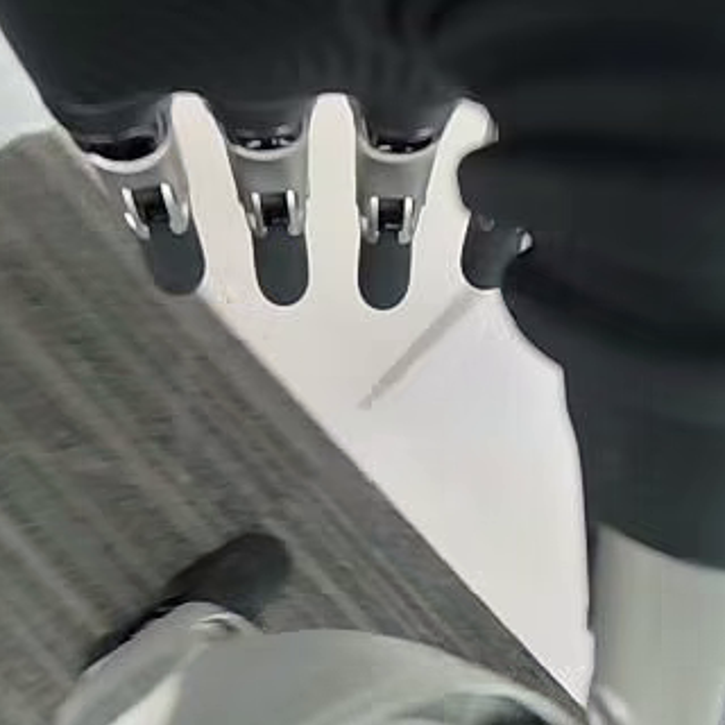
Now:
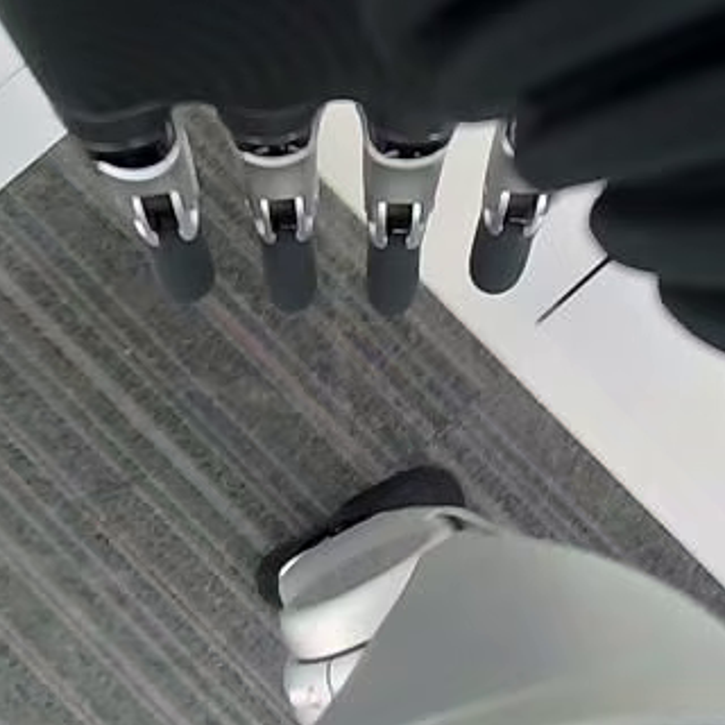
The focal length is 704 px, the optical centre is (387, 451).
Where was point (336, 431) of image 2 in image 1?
[173, 501]
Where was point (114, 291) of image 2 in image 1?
out of view
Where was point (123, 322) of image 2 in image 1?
out of view
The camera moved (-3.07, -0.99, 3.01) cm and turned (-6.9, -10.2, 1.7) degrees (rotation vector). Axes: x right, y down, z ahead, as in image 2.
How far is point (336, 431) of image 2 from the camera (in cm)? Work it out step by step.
Same point in image 1: (173, 501)
Lens distortion: small
Corrected for the turn = (173, 501) rotated by (6.9, 10.2, -1.7) degrees = (305, 420)
Parallax in x = 305 − 336 = -31 px
Pixels from centre = 305 − 387 = -82 px
Depth = (focal length × move right − pixels from centre × move ahead) / parallax = (704 × (-3.07) − (-82) × 3.01) / (-31) = (-2161.28 − (-246.82)) / (-31) = -1914.46 / (-31) = 61.8 cm
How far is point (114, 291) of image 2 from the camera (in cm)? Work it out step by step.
Same point in image 1: out of view, so can't triangulate
Depth ≈ 63.3 cm
